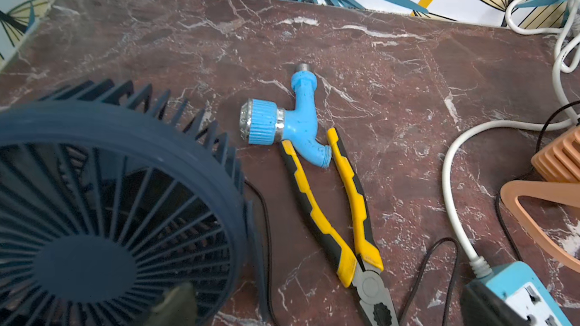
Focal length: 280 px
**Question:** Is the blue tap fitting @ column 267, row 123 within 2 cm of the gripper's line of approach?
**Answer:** No

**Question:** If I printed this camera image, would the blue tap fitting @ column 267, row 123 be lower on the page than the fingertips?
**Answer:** No

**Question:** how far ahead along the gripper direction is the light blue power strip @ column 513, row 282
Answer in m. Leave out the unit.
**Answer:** 0.074

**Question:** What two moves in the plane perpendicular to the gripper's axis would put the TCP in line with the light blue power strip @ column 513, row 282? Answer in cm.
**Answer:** right by 13.8, down by 9.4

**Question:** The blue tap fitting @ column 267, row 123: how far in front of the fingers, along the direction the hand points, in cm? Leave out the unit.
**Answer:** 15.6

